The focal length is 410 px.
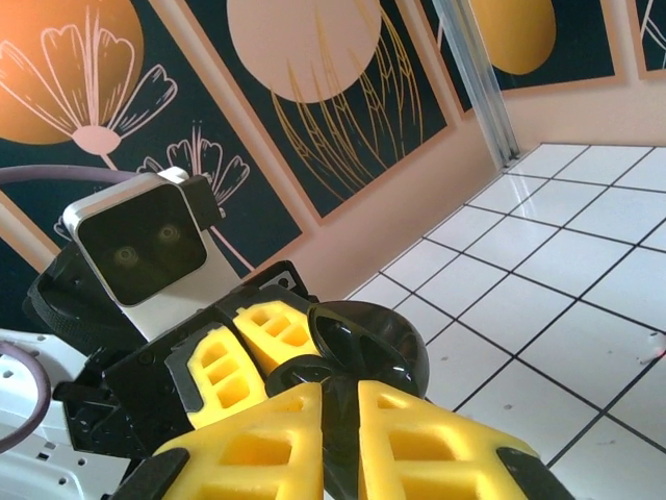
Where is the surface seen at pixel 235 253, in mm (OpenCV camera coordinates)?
(-162, -1, 688)

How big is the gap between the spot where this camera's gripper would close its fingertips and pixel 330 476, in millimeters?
19

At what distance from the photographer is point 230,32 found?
605 millimetres

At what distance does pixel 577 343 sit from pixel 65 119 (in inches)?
26.80

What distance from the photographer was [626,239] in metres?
0.49

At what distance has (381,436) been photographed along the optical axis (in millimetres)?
66

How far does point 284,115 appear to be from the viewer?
2.183 feet

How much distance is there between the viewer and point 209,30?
0.59 m

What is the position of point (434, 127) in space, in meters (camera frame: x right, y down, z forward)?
(0.193, -0.240, 0.779)

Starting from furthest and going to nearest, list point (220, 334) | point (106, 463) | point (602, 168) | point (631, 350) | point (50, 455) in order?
1. point (602, 168)
2. point (631, 350)
3. point (106, 463)
4. point (50, 455)
5. point (220, 334)

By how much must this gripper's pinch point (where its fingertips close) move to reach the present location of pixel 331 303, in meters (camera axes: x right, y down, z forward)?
(-0.002, -0.019, 0.032)

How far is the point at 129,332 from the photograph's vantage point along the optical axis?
0.23 meters

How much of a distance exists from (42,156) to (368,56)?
0.52 metres

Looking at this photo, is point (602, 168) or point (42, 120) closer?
point (42, 120)

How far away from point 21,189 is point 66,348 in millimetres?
383

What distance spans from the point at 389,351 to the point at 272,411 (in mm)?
38

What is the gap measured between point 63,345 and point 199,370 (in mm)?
193

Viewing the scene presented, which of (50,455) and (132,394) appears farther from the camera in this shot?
(50,455)

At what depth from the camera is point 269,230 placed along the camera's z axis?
0.70 m

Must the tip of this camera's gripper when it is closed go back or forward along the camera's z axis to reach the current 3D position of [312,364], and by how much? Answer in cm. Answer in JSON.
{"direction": "forward", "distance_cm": 2.9}

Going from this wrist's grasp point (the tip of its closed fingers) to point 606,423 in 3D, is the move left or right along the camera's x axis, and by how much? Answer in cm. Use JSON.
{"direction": "right", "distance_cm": 22.9}

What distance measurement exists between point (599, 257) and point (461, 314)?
17.5cm

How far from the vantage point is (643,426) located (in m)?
0.33

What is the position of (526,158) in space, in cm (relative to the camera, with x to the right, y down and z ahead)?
(35.8, -17.7, 75.7)

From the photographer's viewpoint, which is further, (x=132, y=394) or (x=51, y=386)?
(x=51, y=386)

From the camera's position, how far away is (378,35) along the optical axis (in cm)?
69.3

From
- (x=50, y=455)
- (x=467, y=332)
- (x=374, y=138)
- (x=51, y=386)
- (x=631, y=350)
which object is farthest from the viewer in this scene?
(x=374, y=138)
